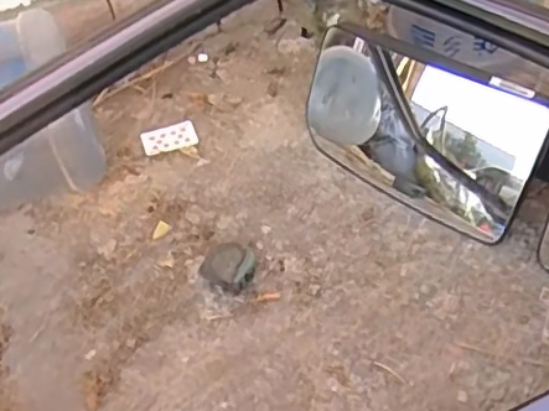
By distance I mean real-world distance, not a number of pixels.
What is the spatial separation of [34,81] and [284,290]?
16.26 inches

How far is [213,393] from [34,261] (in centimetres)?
35.2

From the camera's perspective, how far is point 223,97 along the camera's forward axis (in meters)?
1.227

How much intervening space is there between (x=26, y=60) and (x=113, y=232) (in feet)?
0.887

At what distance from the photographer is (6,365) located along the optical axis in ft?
3.028

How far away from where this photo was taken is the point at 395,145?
1508 millimetres

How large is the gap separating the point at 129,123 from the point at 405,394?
0.654m

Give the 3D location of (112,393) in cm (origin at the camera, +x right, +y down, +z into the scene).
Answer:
(-19.8, 22.9, 87.9)

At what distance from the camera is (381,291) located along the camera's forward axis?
3.088ft

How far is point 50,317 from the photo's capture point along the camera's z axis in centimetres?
96.2

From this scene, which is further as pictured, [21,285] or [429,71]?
[429,71]

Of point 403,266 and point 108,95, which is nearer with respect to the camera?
point 403,266

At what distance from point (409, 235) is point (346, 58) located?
479 mm

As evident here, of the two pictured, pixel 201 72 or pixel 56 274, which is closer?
pixel 56 274

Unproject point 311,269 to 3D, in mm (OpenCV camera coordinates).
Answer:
(51, 87, 976)

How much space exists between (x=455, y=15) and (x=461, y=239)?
30.8 centimetres

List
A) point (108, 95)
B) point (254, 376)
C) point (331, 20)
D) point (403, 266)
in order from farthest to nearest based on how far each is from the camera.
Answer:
1. point (108, 95)
2. point (331, 20)
3. point (403, 266)
4. point (254, 376)

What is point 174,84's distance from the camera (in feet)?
4.110

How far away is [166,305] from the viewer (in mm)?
958

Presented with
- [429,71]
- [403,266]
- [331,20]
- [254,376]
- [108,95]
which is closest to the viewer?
[254,376]

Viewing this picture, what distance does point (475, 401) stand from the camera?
2.708ft

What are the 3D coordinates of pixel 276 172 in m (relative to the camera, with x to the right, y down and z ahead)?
(0.004, -0.050, 1.100)

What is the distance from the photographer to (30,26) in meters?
0.973
